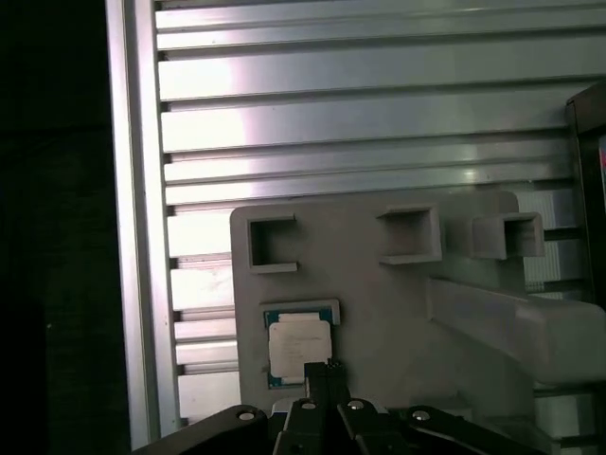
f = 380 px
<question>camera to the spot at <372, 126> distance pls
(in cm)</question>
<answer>28.9</answer>
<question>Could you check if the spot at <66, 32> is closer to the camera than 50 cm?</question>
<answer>no</answer>
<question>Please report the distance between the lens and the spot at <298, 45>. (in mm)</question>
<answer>291</answer>
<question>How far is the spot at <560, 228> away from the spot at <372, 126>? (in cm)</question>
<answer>16.7</answer>
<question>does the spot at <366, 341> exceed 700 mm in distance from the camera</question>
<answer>no</answer>
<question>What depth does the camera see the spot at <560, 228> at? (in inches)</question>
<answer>11.4</answer>
